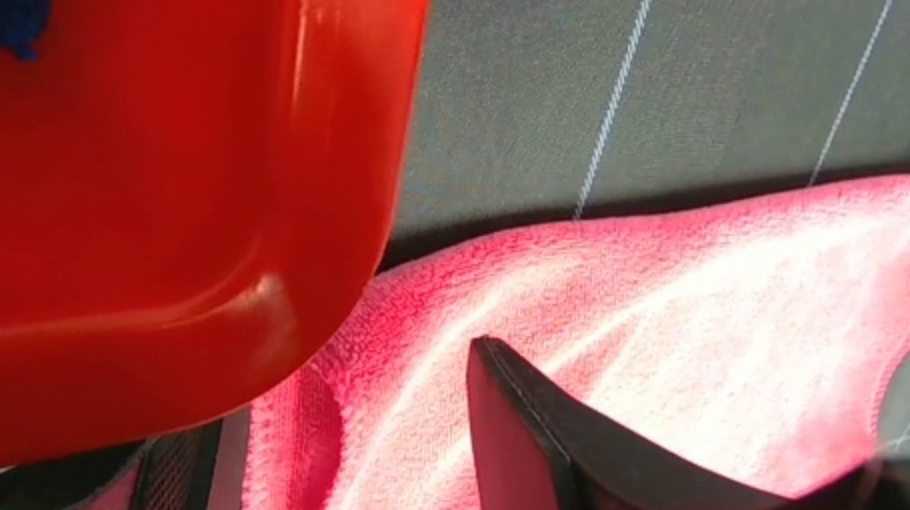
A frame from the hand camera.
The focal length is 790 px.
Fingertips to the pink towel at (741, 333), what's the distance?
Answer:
0.177m away.
